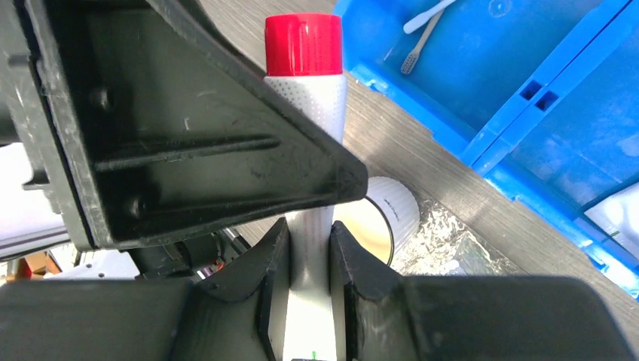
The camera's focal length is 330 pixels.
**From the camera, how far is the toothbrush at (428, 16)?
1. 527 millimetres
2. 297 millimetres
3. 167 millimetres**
2. 297 millimetres

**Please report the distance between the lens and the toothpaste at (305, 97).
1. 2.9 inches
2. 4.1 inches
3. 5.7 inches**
2. 4.1 inches

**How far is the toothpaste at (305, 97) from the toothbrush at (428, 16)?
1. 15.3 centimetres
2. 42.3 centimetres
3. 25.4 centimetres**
3. 25.4 centimetres

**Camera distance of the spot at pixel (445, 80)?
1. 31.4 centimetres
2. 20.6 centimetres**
1. 31.4 centimetres

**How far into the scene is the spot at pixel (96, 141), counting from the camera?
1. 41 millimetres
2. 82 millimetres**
2. 82 millimetres

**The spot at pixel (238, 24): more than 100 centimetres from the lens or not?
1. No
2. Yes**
1. No

